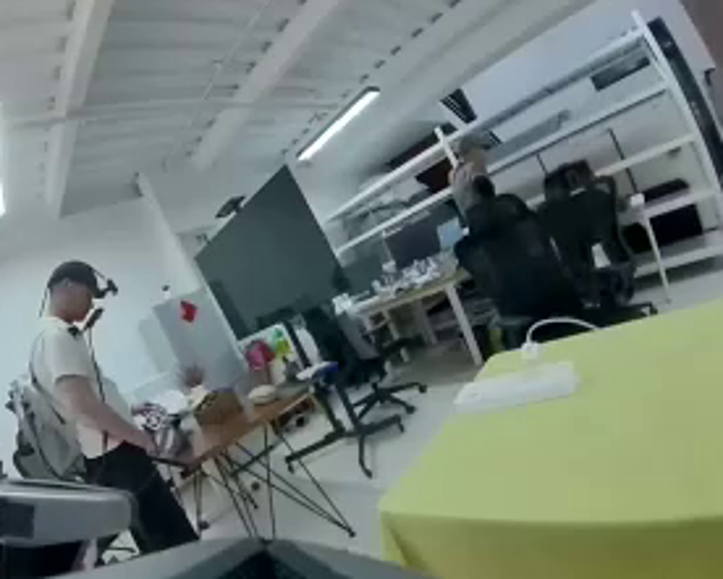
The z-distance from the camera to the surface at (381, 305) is 350.1 cm.
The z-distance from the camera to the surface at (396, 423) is 254.6 cm.
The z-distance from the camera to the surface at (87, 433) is 115.5 cm.
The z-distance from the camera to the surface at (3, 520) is 13.4 cm.
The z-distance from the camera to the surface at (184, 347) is 276.4 cm.
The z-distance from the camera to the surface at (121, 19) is 179.0 cm.
